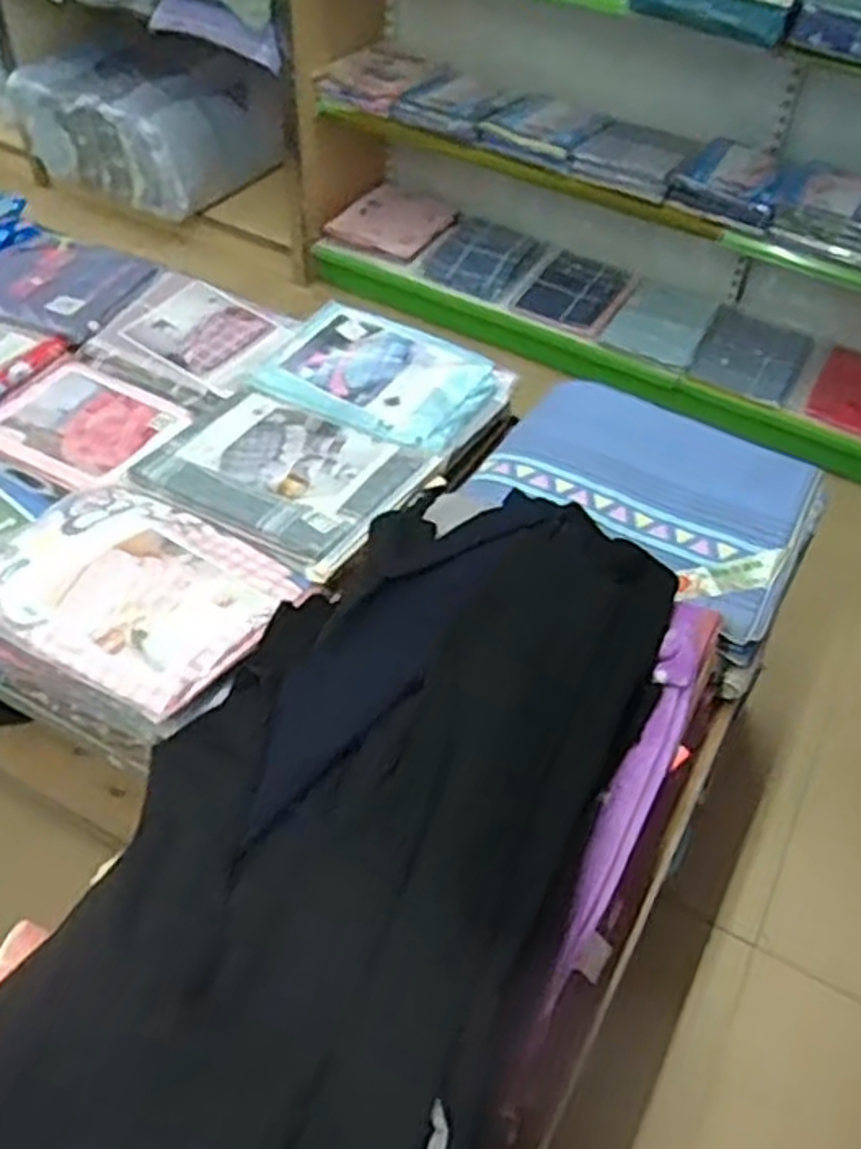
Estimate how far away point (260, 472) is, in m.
1.48
